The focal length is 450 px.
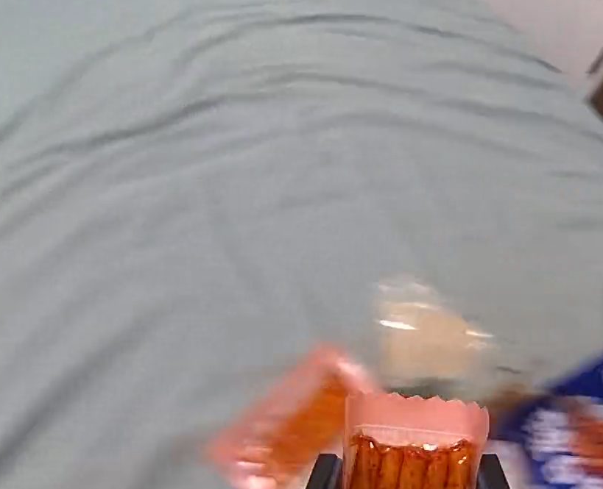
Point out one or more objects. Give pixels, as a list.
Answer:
- clear bag [422,340]

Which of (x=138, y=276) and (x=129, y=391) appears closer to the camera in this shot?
(x=129, y=391)

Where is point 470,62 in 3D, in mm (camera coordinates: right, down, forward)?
(217, -267, 577)

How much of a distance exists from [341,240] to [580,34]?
3.758ft

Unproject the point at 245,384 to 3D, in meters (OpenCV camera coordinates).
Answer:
(-0.037, 0.087, 0.278)

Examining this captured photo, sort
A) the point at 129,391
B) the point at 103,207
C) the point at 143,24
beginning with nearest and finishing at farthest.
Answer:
1. the point at 129,391
2. the point at 103,207
3. the point at 143,24

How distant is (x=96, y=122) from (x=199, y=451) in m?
0.335

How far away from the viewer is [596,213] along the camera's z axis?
422 mm

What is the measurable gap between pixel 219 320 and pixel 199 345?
0.023 meters

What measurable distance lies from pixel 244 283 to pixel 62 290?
0.459 feet

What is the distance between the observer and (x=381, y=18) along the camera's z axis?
625mm

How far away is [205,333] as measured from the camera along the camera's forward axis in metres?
0.297

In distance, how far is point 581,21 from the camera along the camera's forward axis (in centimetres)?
99.7

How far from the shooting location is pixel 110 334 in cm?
28.9

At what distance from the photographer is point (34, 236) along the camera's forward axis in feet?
1.089

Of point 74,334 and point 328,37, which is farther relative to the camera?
point 328,37

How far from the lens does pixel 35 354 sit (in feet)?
0.901

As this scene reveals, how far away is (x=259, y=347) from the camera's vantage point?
0.967ft
